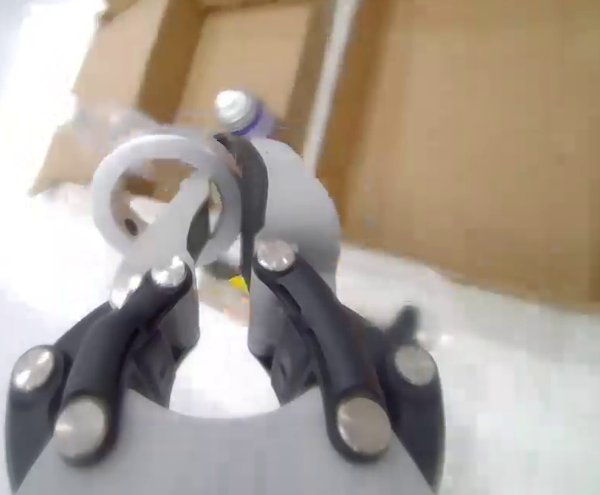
Prompt: Compute the depth of the spot at (502, 253) in camera coordinates.
1) 0.23 m
2) 0.33 m
Response: 2)

Prompt: Compute the depth of the spot at (566, 255) in camera coordinates.
1) 0.60 m
2) 0.31 m
3) 2.24 m
4) 1.16 m
Response: 2)

Prompt: Compute the depth of the spot at (391, 306) in camera coordinates.
1) 0.52 m
2) 0.35 m
3) 1.14 m
4) 0.77 m
Response: 2)

Prompt: Compute the depth of the spot at (245, 316) in camera coordinates.
1) 0.26 m
2) 0.40 m
Response: 2)

Prompt: Compute the depth of the spot at (356, 214) in camera coordinates.
1) 0.25 m
2) 0.37 m
Response: 2)

Prompt: Compute the depth of the spot at (169, 260) in camera coordinates.
1) 0.09 m
2) 0.06 m
3) 0.03 m
Response: 1)

Prompt: Tell me if the spot at (560, 301) is nearer to the camera than 0.1 m.
1) Yes
2) No
Response: 2)

